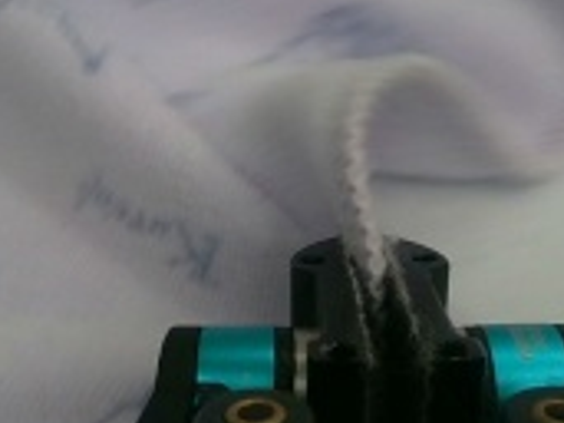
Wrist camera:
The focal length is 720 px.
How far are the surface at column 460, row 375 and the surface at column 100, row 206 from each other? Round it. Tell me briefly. Estimated: 0.09 m.
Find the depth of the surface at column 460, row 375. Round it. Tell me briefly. Roughly 0.08 m.
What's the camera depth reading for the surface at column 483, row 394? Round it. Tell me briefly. Around 0.08 m.
